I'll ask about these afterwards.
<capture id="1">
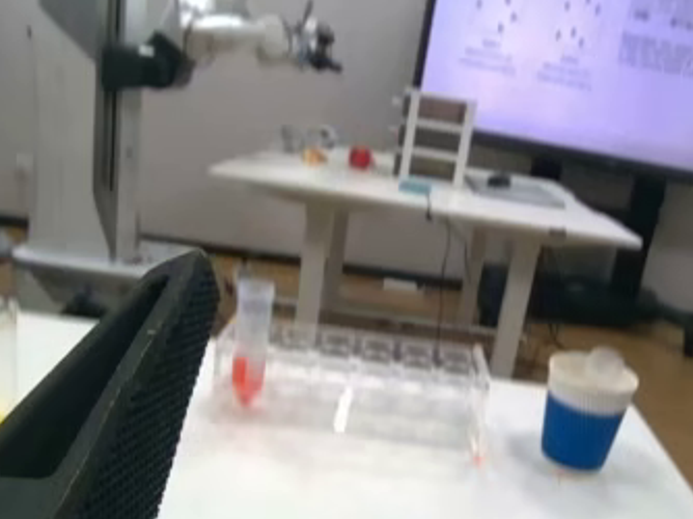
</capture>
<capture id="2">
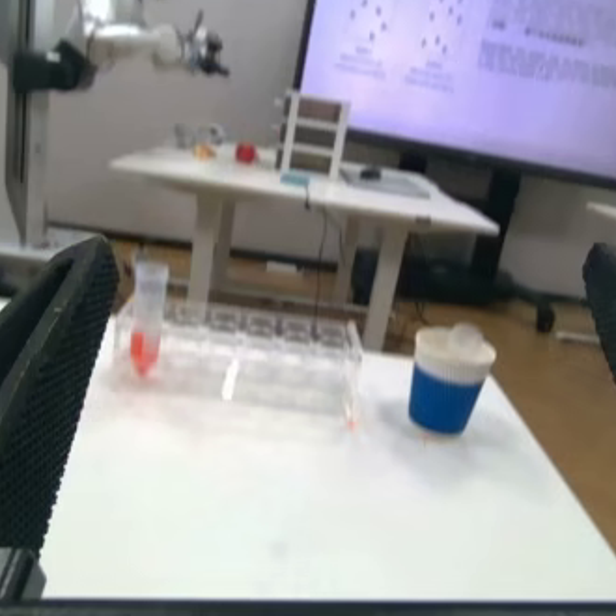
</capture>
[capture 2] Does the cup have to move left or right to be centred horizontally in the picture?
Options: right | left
left
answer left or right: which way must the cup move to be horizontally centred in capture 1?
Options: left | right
left
